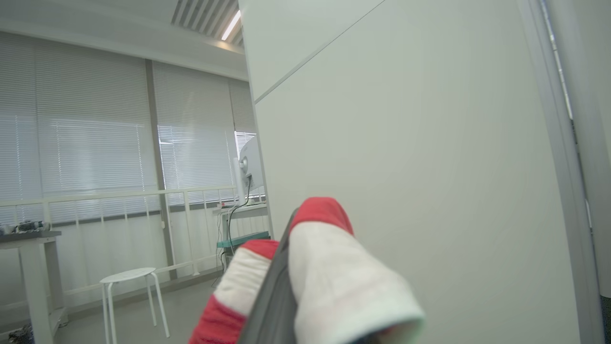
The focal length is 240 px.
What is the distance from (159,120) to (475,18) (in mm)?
2927

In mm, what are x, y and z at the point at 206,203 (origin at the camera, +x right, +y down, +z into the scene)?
(-1175, 137, 2766)

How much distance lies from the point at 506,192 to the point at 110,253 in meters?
2.951

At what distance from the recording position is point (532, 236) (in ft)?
1.441

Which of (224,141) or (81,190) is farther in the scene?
(224,141)

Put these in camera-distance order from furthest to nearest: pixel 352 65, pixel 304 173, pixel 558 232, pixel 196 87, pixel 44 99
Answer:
pixel 196 87 → pixel 44 99 → pixel 304 173 → pixel 352 65 → pixel 558 232

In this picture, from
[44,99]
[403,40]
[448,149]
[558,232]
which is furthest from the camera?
[44,99]

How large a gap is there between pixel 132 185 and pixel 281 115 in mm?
2204

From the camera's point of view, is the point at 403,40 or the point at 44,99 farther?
the point at 44,99

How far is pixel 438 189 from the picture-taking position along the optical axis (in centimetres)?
55.9

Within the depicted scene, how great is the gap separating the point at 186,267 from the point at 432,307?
263.3 cm

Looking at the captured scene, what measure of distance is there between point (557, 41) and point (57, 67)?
134.77 inches

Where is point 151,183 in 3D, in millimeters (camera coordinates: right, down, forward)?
(-1647, -90, 2476)

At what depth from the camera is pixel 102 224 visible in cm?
220.4

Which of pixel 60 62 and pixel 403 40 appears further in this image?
pixel 60 62

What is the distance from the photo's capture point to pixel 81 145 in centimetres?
217.4

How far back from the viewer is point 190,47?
2669 millimetres

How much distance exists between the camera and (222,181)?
2.906 m

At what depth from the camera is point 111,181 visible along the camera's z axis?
2.279m

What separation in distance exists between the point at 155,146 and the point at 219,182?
2.543 ft

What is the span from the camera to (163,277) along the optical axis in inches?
95.93

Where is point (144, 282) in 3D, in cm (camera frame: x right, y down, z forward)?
(-164.7, 92.8, 236.5)

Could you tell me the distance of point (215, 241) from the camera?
9.107ft
